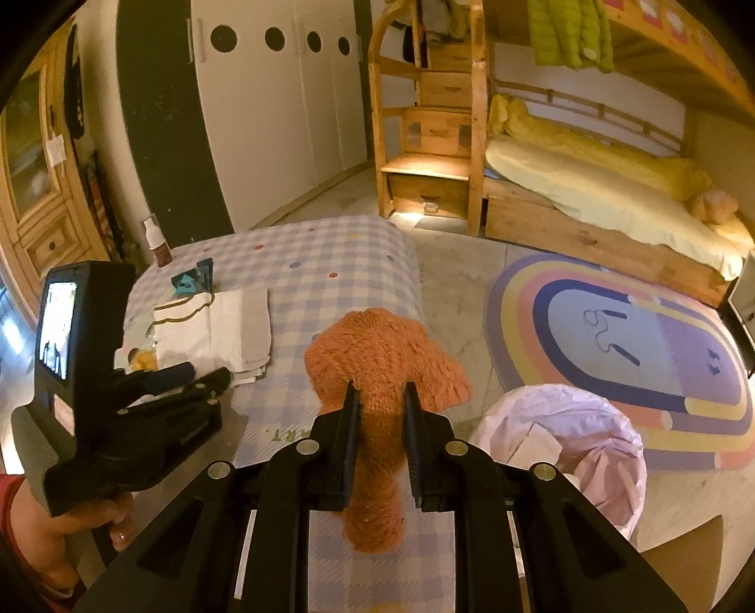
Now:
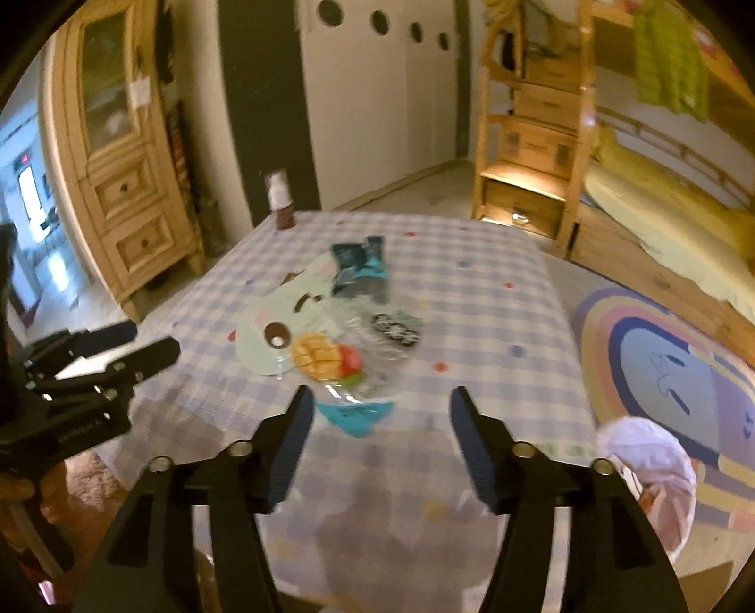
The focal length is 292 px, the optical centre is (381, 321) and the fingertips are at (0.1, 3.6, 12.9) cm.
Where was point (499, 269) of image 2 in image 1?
[330, 261]
